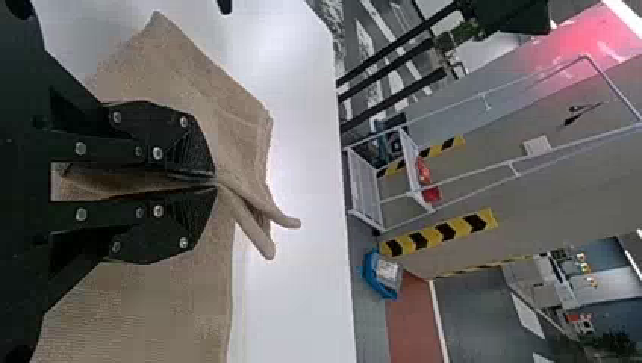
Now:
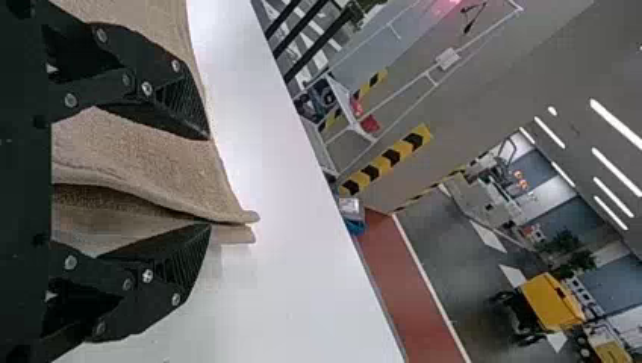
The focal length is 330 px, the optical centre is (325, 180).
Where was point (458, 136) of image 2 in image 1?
[525, 231]
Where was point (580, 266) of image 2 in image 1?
out of view
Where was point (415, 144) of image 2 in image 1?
[475, 227]
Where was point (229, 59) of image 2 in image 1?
[291, 245]
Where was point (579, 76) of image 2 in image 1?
out of view
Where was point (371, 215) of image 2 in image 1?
[407, 277]
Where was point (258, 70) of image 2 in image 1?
[322, 245]
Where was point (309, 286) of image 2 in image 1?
out of view
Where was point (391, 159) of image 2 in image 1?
[444, 234]
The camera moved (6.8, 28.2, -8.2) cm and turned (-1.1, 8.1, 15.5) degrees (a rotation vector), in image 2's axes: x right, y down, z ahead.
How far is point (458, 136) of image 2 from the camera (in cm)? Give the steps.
Same point in image 1: (525, 231)
Lens distortion: small
Corrected for the turn = (525, 231) rotated by (1.1, -8.1, -15.5) degrees = (471, 176)
Disparity in y = 176 − 136 = 40 px
Pixels from centre = 176 − 180 = -4 px
Depth = (focal length × move down − pixels from centre × move ahead) ÷ disparity = (330 × 28.2 − (-4) × (-8.2)) ÷ 40 = (9306 − 32.8) ÷ 40 = 9273.2 ÷ 40 = 231.8 cm
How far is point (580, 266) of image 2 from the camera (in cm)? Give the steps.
Same point in image 1: out of view, so can't triangulate
Depth by eye ≈ 1141.8 cm
